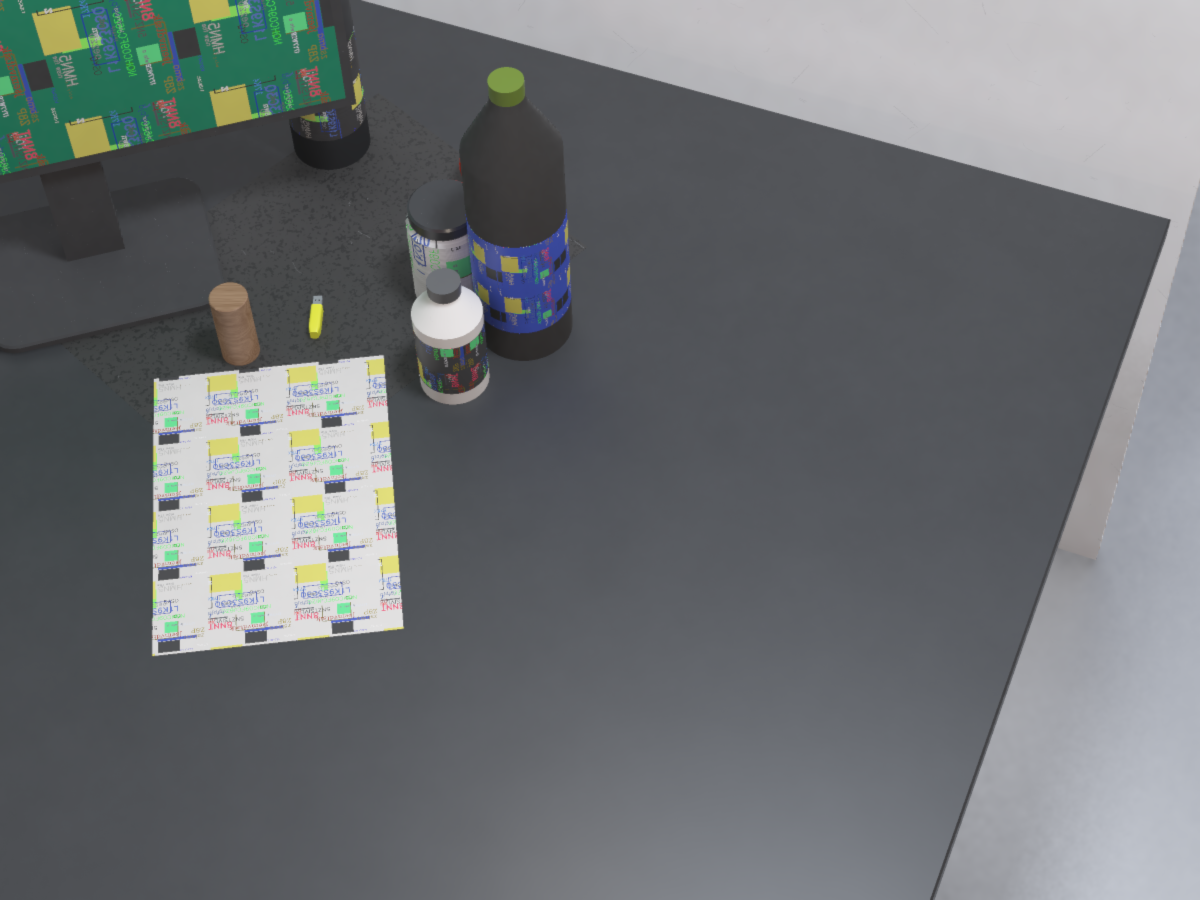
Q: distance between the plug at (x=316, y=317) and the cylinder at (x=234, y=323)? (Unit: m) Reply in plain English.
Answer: The distance of the plug at (x=316, y=317) from the cylinder at (x=234, y=323) is about 0.09 metres.
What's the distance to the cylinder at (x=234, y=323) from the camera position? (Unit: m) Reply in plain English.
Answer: Relative to the camera, the cylinder at (x=234, y=323) sits at a depth of 2.03 metres.
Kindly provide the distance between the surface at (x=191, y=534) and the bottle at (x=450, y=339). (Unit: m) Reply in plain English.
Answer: The bottle at (x=450, y=339) lies at a distance from the surface at (x=191, y=534) of about 0.28 metres.
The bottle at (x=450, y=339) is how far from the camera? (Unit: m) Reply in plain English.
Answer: Along the camera's viewing axis, the bottle at (x=450, y=339) is 1.97 metres out.
